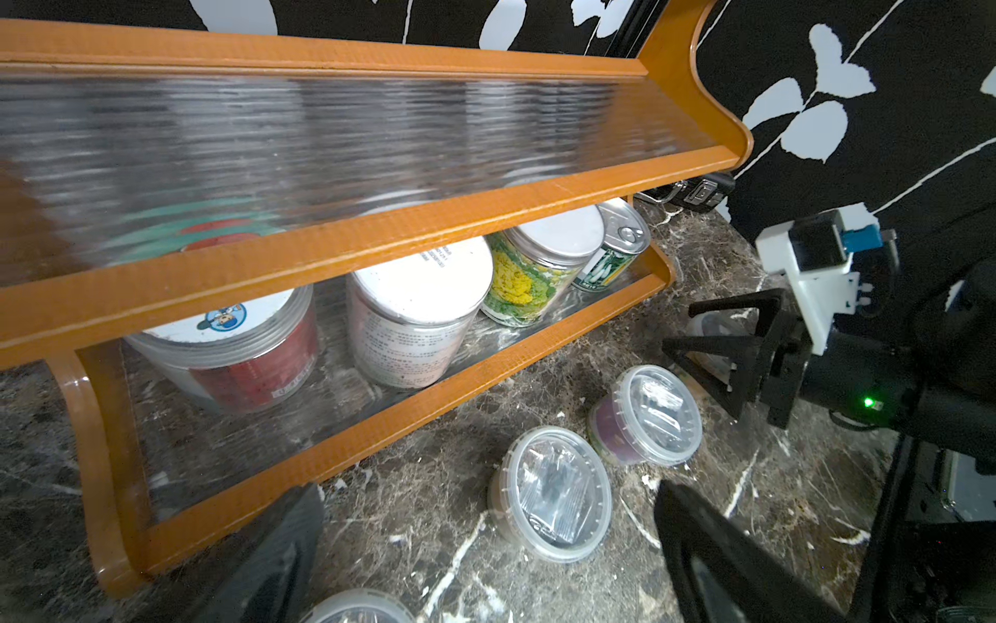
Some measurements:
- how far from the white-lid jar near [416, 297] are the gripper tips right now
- About 10.9cm straight-line.
